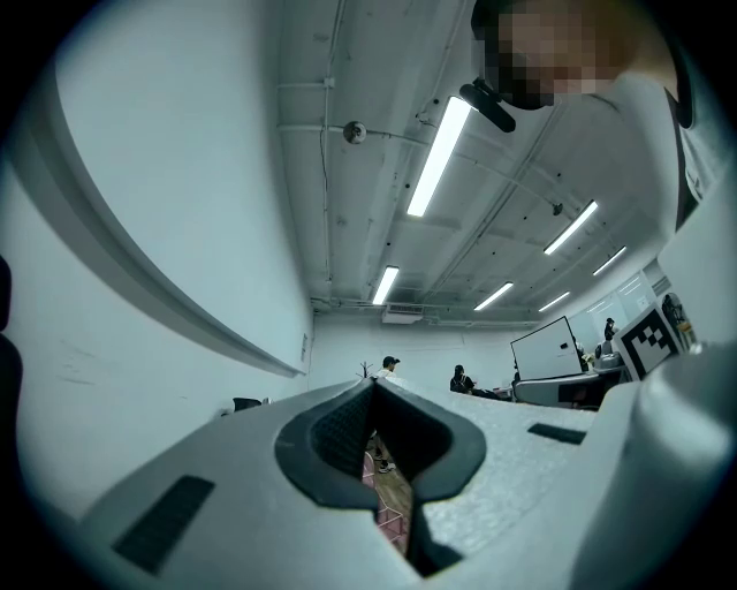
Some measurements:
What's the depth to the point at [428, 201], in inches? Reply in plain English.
Seen from the camera, the point at [428, 201] lies at a depth of 66.0 inches.

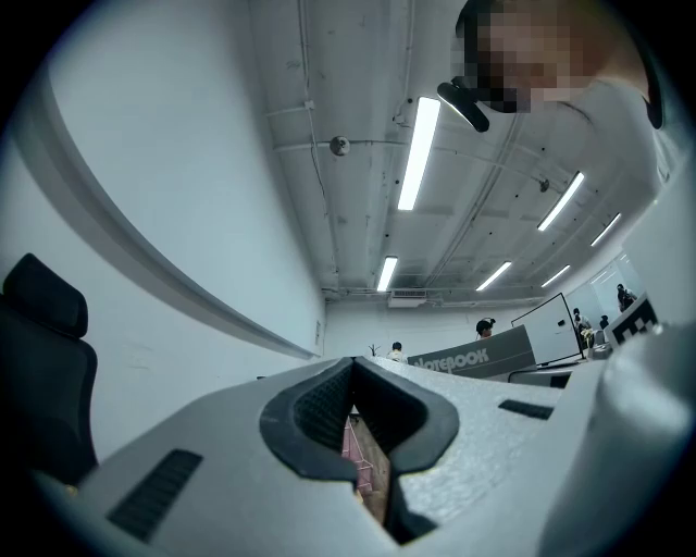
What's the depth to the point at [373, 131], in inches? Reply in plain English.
Seen from the camera, the point at [373, 131] lies at a depth of 60.2 inches.

